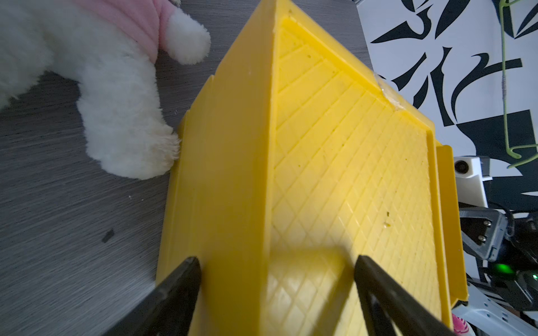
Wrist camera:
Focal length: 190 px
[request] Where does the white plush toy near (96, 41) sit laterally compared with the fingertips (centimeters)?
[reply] left 15.2
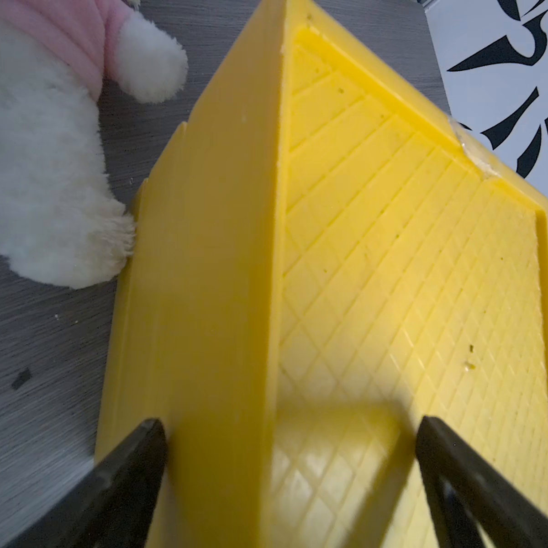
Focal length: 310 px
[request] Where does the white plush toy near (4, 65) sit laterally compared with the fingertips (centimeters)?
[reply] left 14.9
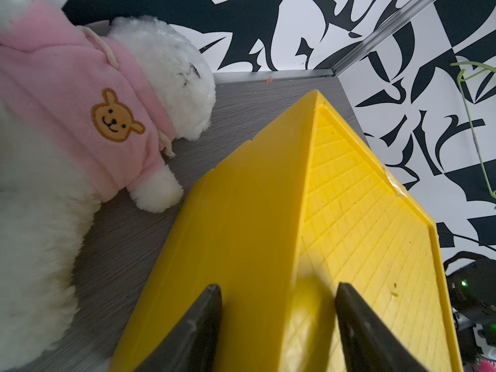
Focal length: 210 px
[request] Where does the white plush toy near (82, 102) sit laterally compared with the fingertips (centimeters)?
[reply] left 14.1
